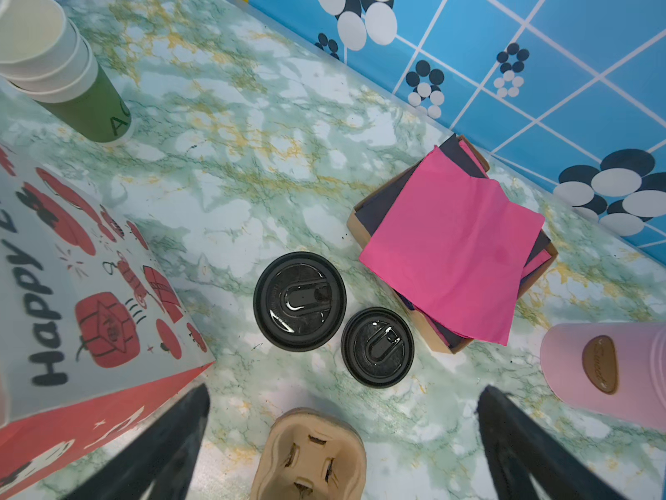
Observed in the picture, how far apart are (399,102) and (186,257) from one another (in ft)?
1.341

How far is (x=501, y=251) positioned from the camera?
371 millimetres

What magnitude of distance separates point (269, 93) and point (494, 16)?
32.9cm

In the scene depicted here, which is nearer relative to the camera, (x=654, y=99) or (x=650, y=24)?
(x=650, y=24)

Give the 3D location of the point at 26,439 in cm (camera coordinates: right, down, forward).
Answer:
(-12.7, 7.3, 12.3)

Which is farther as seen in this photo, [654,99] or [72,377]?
[654,99]

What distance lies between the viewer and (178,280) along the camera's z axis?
1.222 feet

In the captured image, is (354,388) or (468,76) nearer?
(354,388)

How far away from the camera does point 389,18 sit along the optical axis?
0.406 meters

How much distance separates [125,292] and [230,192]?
0.215 meters

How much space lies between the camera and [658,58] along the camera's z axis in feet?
0.928

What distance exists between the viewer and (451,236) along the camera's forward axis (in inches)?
14.20

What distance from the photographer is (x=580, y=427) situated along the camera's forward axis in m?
0.368

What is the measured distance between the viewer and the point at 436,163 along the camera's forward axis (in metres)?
0.382

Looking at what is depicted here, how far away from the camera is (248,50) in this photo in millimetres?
470

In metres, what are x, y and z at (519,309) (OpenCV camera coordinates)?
(0.273, 0.081, 0.401)

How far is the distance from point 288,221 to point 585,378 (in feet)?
1.345
